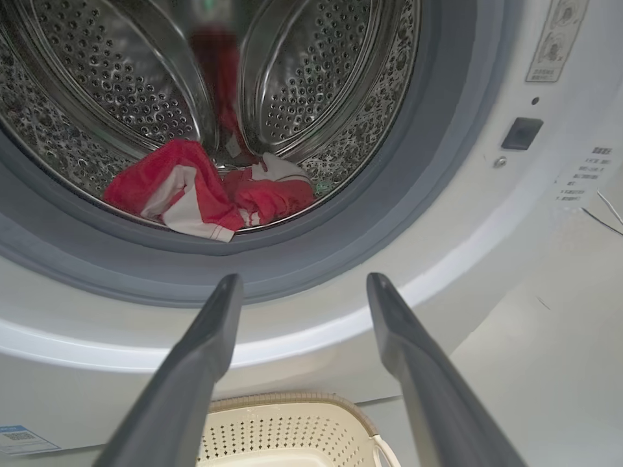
Would you say the spot at pixel (594, 371) sits under 900 mm away from the camera?
A: Yes
B: No
Answer:
A
Give an estimate of the distance between the spot at pixel (402, 216) and the spot at pixel (594, 371).
A: 1196 mm
B: 2190 mm
C: 653 mm
Answer:
C
Along the viewing direction, how far away is the spot at pixel (402, 216)?
A: 221 mm
B: 121 mm
C: 402 mm
D: 66 mm
Answer:
A
what depth is the spot at pixel (363, 323) at
A: 199 mm
B: 294 mm
Answer:
B
Given 400 mm, is the spot at pixel (93, 388) nearer the camera than that?
A: Yes
B: No
Answer:
A
The spot at pixel (361, 239) — depth?
A: 408 mm
B: 231 mm
Answer:
B
the depth at the spot at pixel (533, 196)?
A: 117 mm
B: 221 mm
Answer:
B
